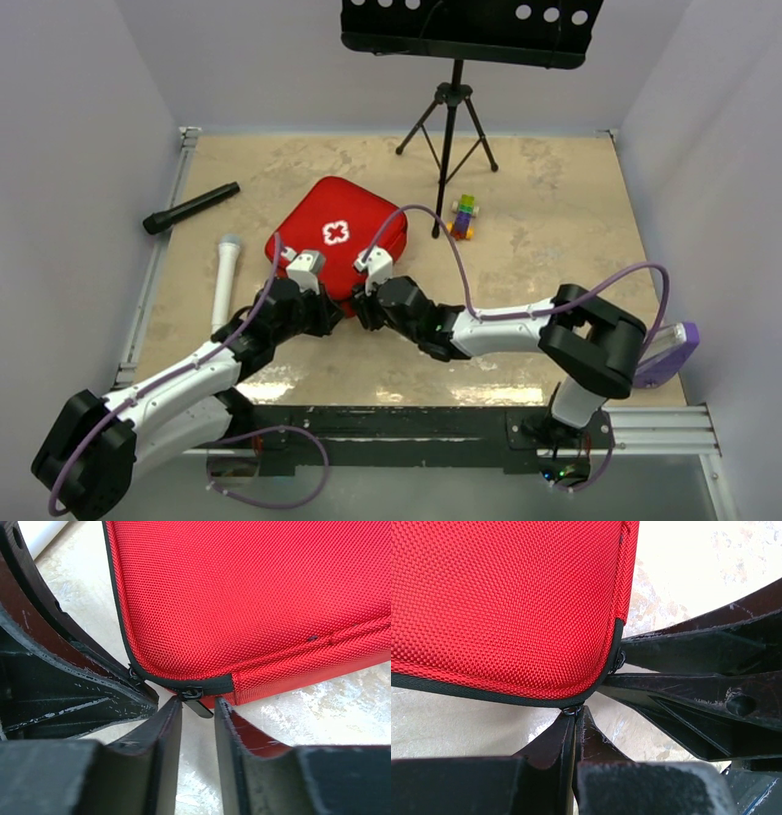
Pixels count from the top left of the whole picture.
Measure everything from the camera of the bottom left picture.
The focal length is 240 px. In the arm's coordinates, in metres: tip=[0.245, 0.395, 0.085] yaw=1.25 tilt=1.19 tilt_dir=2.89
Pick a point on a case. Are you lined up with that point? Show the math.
Case: pixel (244, 594)
Where the gripper would land if lowered straight down: (198, 700)
Offset right in the image ≈ 0.031 m
Offset up in the image ≈ 0.052 m
Image right, in the arm's axes = (cos(yaw), sin(yaw)) = (cos(1.25), sin(1.25)) = (0.315, 0.949)
Image up, in the arm's axes = (-sin(yaw), cos(yaw)) = (-0.949, 0.315)
Move = offset right × image right + offset up × image up = 0.031 × (0.315, 0.949) + 0.052 × (-0.949, 0.315) = (-0.040, 0.046) m
New position = tip + move = (0.245, 0.395) + (-0.040, 0.046) = (0.205, 0.441) m
Length of the move = √((-0.040)² + 0.046²) = 0.061 m
Lined up (within 0.02 m)? 0.061 ≥ 0.02, so no
